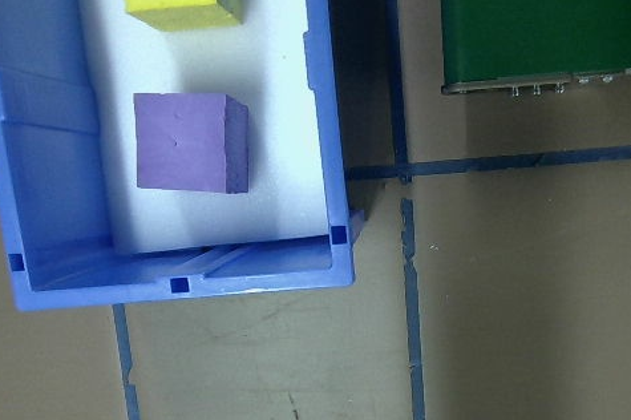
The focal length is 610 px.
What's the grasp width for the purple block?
7.2 cm, roughly.

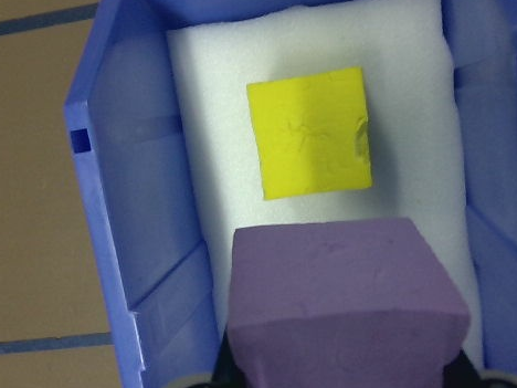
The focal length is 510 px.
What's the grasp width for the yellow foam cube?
5.7 cm, roughly.

